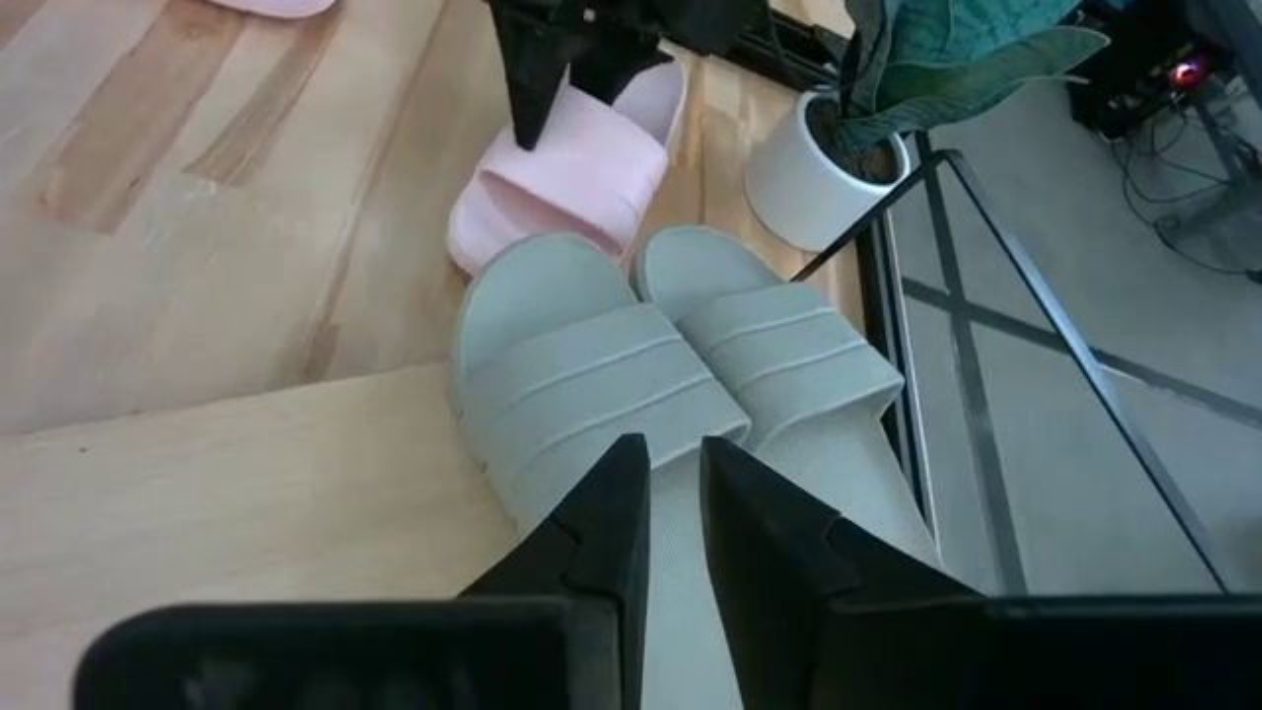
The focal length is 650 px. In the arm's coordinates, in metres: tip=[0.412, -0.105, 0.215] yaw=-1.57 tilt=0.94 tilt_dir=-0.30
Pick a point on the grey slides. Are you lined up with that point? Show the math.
Grey slides: pixel (592, 377)
Spot straight below the gripper: (469, 621)
Error right in the image ≈ 0.022 m
Error up in the image ≈ 0.079 m
Image right, in the arm's axes = (cos(yaw), sin(yaw)) = (cos(-1.57), sin(-1.57)) = (0.001, -1.000)
Image up, in the arm's axes = (-sin(yaw), cos(yaw)) = (1.000, 0.001)
Move = error right · image right + error up · image up = 0.022 · (0.001, -1.000) + 0.079 · (1.000, 0.001) = (0.079, -0.022) m
Target = tip + move = (0.412, -0.105) + (0.079, -0.022) = (0.491, -0.127) m
Distance to move = √(0.079² + (-0.022)²) = 0.082 m
Lined up (within 0.02 m)? 0.082 ≥ 0.02, so no
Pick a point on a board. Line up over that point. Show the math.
Board: pixel (237, 464)
Spot straight below the gripper: (469, 621)
Error right in the image ≈ -0.101 m
Error up in the image ≈ 0.045 m
Image right, in the arm's axes = (cos(yaw), sin(yaw)) = (cos(-1.57), sin(-1.57)) = (0.001, -1.000)
Image up, in the arm's axes = (-sin(yaw), cos(yaw)) = (1.000, 0.001)
Move = error right · image right + error up · image up = -0.101 · (0.001, -1.000) + 0.045 · (1.000, 0.001) = (0.045, 0.101) m
Target = tip + move = (0.412, -0.105) + (0.045, 0.101) = (0.457, -0.004) m
Distance to move = √(0.045² + 0.101²) = 0.111 m
Lined up before the move (within 0.02 m)? 0.111 ≥ 0.02, so no
